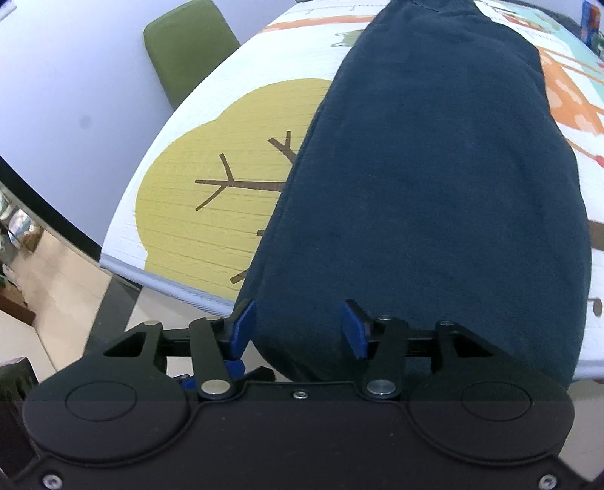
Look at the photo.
Prompt: Which is nearer to us in this shot, the surface at (201, 355) or the surface at (357, 326)?
Response: the surface at (201, 355)

Prompt: how far away is the surface at (371, 333) from the camera in this shot
Round it. Say it as you would aloud.
Response: nine centimetres

Prompt: From the camera, how far is the surface at (426, 292)? Round it. Say it as you would aloud.
Response: sixteen centimetres

Prompt: Depth to the surface at (142, 202), please. Round it. Say it as you would aloud.
Response: thirty-one centimetres

Prompt: The surface at (382, 254) or the surface at (124, 204): which one is nearer the camera?
Response: the surface at (382, 254)

Prompt: Checking: how far is the surface at (426, 292) from the surface at (142, 202)? Round it. Say it as you would aloud.
Response: thirty-two centimetres

